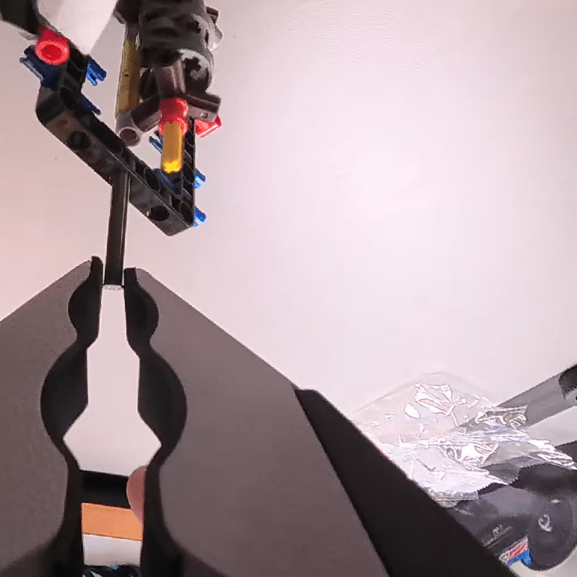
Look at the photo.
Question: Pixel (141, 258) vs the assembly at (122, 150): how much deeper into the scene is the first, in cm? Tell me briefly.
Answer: Estimated 17.0 centimetres.

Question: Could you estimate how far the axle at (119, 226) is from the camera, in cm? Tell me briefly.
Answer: Close to 14.7 centimetres.

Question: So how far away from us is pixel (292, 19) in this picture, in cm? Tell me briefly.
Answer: Maybe 22.3 centimetres.

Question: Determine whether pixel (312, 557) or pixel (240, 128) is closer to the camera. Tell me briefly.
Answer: Pixel (312, 557) is nearer the lens.

